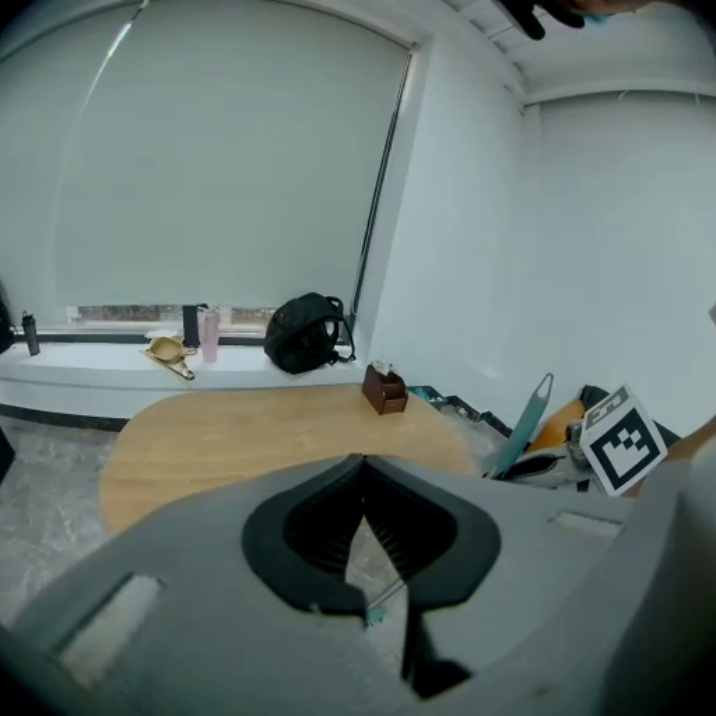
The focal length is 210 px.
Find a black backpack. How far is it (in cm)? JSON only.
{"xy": [302, 341], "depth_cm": 91.2}
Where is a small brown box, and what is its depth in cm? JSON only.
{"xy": [386, 392], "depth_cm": 70.9}
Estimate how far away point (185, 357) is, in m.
0.844
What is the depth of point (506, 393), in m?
1.403
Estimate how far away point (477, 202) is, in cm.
102.4
